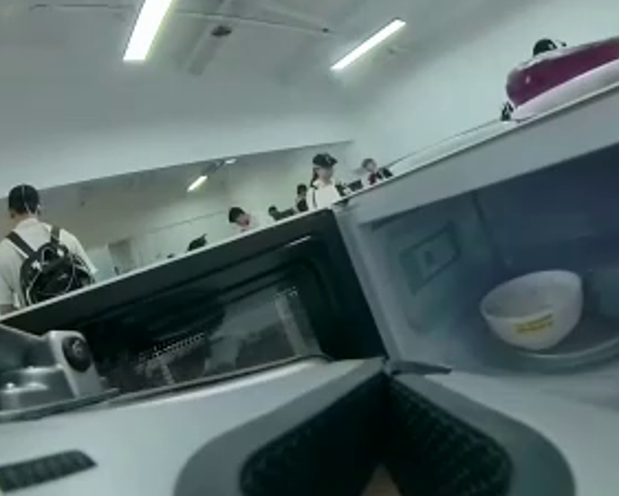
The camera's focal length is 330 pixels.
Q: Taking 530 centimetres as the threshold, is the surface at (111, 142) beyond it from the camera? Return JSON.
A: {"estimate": false}
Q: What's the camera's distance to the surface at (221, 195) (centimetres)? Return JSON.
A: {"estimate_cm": 482}
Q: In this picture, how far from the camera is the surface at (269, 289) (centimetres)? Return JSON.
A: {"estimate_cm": 32}
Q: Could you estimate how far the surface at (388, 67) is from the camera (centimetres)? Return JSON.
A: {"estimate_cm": 444}
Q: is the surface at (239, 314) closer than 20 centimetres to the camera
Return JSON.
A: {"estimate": false}
